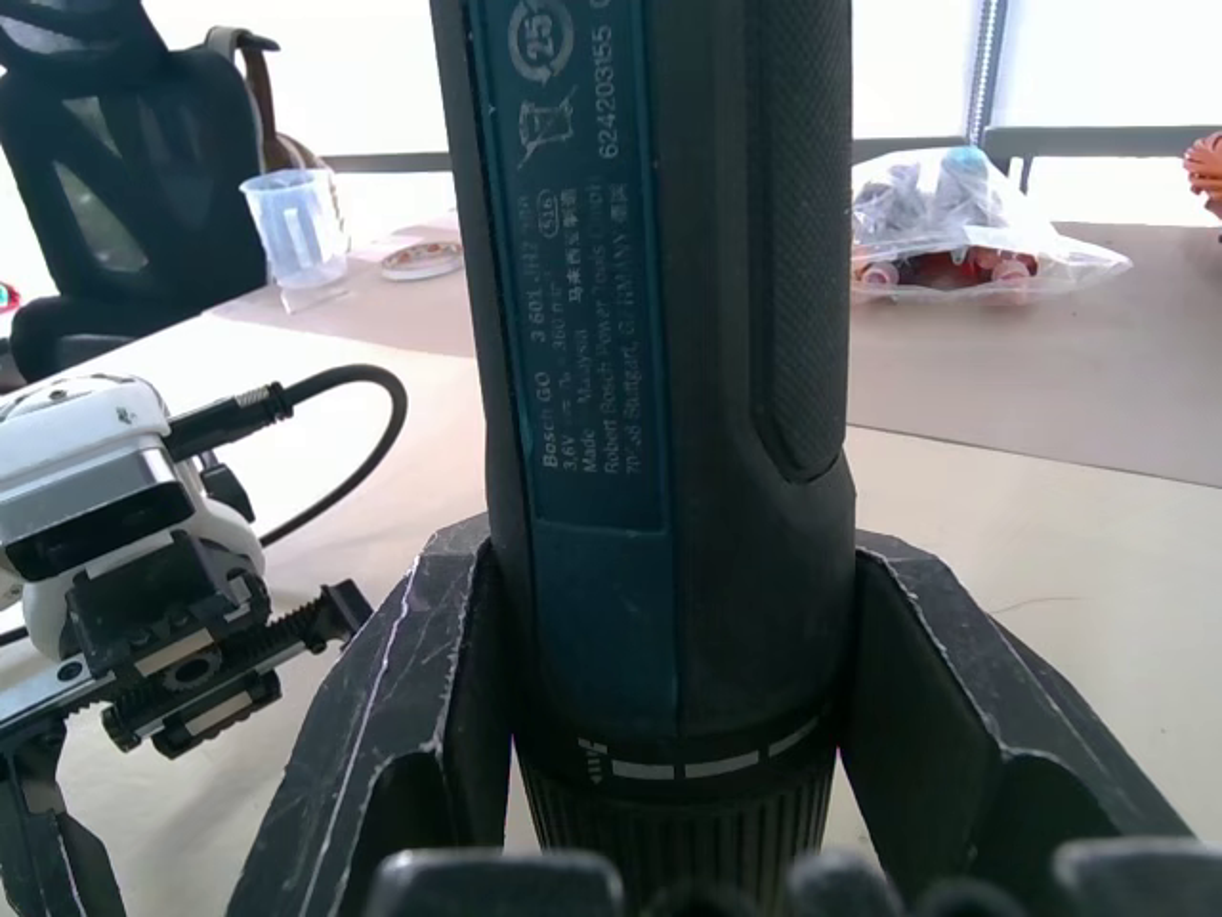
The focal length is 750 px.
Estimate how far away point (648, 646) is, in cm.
6.7
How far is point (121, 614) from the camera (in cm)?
18.5
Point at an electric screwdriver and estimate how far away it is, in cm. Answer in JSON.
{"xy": [652, 148], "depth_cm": 5.7}
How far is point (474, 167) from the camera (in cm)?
6.2
